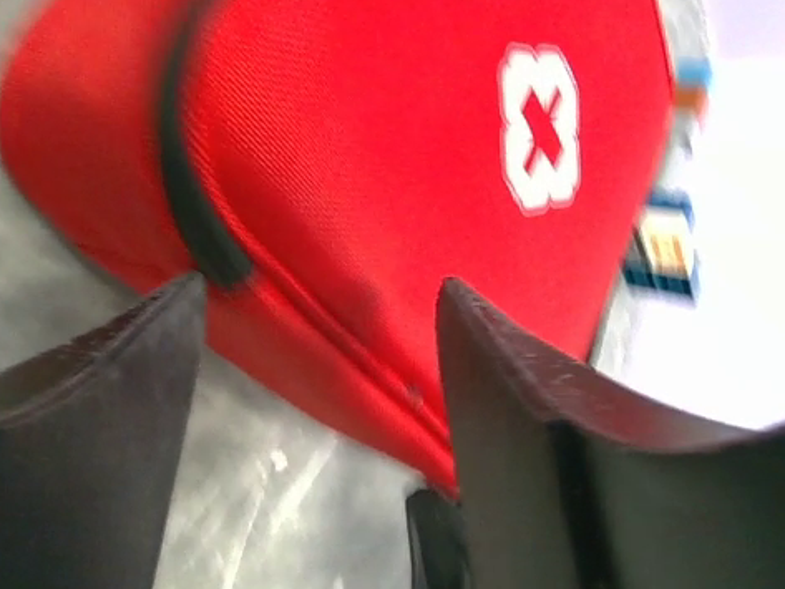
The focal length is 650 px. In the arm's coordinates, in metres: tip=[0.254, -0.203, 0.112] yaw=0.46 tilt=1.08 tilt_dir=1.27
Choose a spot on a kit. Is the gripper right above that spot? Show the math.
Kit: pixel (397, 58)
Spot straight below the gripper: (281, 279)
Error right in the picture: about 0.040 m
Error up in the picture: about 0.053 m
Picture right, in the arm's axes = (cos(yaw), sin(yaw)) = (cos(0.46), sin(0.46)) = (0.896, 0.444)
Picture up, in the arm's axes = (-sin(yaw), cos(yaw)) = (-0.444, 0.896)
Move = error right * picture right + error up * picture up = 0.040 * (0.896, 0.444) + 0.053 * (-0.444, 0.896) = (0.012, 0.065) m
Goal = tip + move = (0.254, -0.203) + (0.012, 0.065) = (0.266, -0.138) m
Distance to move = sqrt(0.012^2 + 0.065^2) = 0.066 m
Lined up (within 0.02 m)? 0.066 >= 0.02, so no
